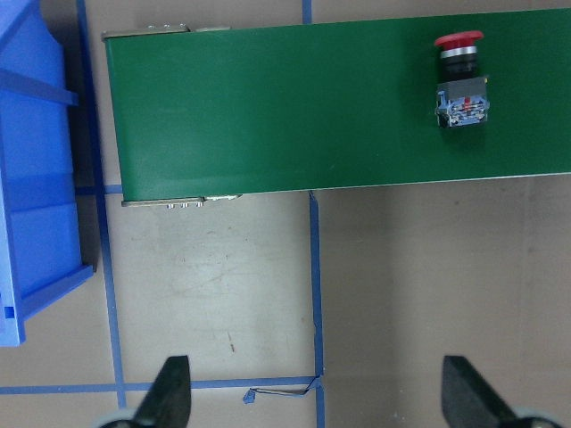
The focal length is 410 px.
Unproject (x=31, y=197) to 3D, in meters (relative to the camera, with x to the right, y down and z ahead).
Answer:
(-0.234, -0.017, 0.378)

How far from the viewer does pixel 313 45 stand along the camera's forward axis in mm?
376

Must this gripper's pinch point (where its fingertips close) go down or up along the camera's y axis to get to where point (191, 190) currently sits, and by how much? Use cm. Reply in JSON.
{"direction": "up", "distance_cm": 8.2}

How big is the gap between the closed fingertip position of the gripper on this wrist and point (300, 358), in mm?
349

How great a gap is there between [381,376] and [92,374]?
0.35 m

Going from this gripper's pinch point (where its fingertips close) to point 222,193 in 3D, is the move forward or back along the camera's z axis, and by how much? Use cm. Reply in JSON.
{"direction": "forward", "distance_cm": 23.3}

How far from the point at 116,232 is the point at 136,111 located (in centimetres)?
15.4

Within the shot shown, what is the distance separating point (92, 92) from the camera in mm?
449

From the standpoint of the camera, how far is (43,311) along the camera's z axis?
1.589 feet

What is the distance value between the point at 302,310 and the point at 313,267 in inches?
2.13

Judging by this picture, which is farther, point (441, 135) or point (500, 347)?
point (500, 347)

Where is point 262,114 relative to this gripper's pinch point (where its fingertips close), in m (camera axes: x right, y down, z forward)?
(-0.036, -0.152, 0.224)

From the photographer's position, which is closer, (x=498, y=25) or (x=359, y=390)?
(x=498, y=25)

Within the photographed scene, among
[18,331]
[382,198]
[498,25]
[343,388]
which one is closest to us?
[18,331]

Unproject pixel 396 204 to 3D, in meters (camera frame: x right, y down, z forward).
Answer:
(0.122, -0.013, 0.466)

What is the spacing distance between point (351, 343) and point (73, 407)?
1.136 feet

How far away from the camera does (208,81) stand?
1.249 ft

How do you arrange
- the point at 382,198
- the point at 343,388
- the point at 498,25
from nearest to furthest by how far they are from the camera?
the point at 498,25 < the point at 382,198 < the point at 343,388

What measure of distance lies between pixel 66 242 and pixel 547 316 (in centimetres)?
54.8

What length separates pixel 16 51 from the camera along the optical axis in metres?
0.35

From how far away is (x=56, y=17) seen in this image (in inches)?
17.27

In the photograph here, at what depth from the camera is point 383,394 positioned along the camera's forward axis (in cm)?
49.7

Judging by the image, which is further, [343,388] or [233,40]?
[343,388]

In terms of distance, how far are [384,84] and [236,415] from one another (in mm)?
411

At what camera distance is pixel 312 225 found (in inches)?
18.49

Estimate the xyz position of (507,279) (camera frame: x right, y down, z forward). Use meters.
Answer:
(0.253, 0.074, 0.478)

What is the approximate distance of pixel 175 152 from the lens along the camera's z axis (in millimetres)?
390
